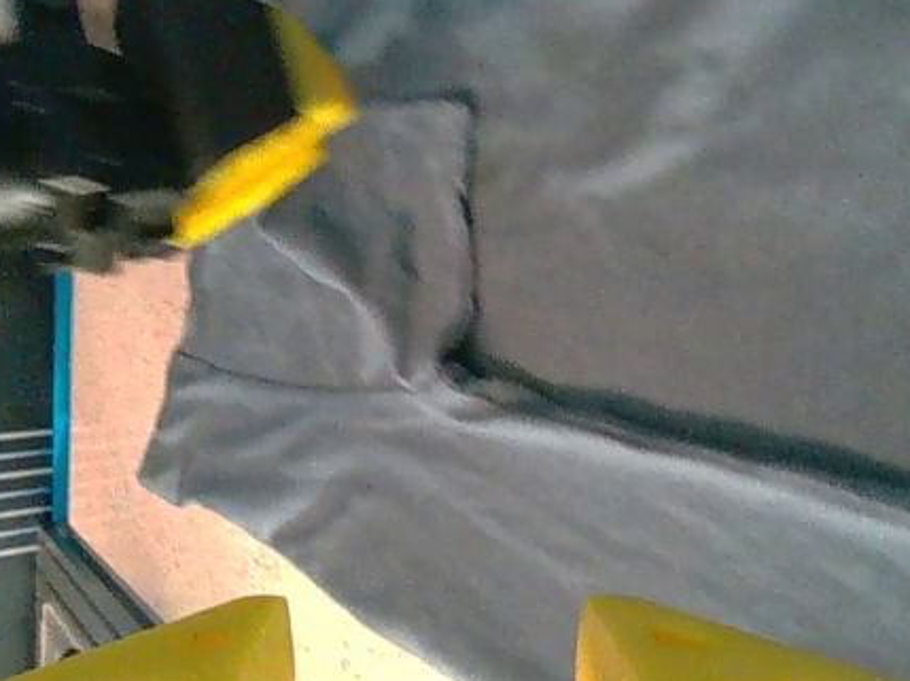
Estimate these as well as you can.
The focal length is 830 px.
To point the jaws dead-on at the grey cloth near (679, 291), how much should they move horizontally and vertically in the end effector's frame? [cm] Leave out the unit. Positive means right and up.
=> (+7.4, -2.7)
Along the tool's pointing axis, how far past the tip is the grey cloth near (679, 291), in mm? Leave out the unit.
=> 157
